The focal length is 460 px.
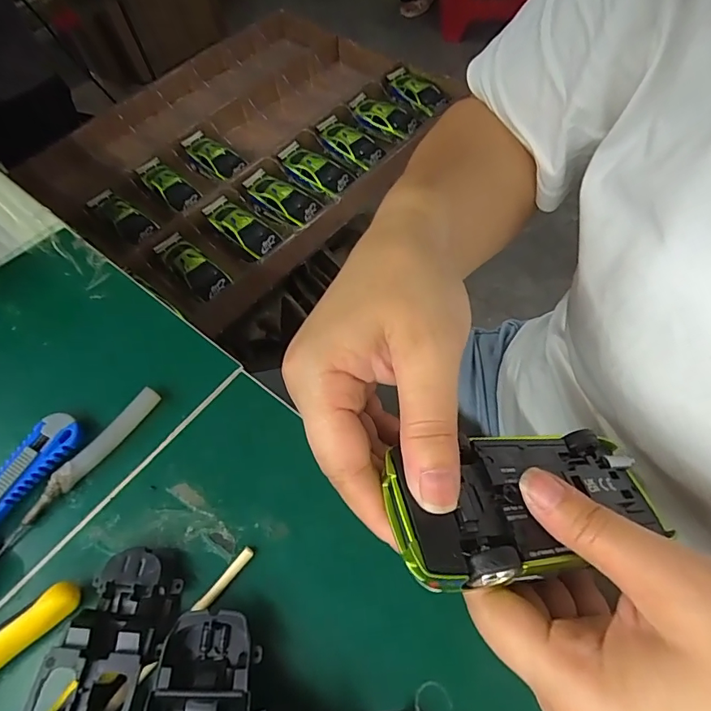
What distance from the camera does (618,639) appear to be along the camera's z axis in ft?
0.47

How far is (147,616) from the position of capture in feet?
0.70

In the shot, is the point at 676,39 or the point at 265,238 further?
the point at 265,238

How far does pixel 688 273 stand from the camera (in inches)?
7.86

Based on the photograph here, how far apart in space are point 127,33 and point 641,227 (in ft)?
5.03

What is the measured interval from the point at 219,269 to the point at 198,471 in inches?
15.06

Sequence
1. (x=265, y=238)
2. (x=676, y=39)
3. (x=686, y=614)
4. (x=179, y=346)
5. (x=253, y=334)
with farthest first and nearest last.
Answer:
(x=253, y=334) → (x=265, y=238) → (x=179, y=346) → (x=676, y=39) → (x=686, y=614)

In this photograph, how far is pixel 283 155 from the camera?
0.68 metres

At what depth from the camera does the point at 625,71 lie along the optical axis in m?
0.21

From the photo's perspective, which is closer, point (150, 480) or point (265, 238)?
point (150, 480)

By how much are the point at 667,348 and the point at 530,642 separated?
14.5 cm

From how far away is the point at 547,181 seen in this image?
0.28 metres

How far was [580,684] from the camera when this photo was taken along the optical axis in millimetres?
141

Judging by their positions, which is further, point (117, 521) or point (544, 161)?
point (544, 161)

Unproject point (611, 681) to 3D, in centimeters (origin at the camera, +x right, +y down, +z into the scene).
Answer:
(7.5, 9.6, 13.8)

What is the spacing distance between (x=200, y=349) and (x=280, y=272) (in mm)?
327

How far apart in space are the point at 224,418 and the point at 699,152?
260 millimetres

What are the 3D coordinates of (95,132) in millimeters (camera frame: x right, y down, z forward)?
(-415, -356, 721)

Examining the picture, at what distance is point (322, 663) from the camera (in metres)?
0.21

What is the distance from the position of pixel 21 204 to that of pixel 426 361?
1.221 ft

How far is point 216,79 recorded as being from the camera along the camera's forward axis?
0.83 m

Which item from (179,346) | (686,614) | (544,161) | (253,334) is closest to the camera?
(686,614)

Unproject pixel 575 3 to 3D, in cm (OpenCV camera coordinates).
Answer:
(10.7, -17.2, 21.8)
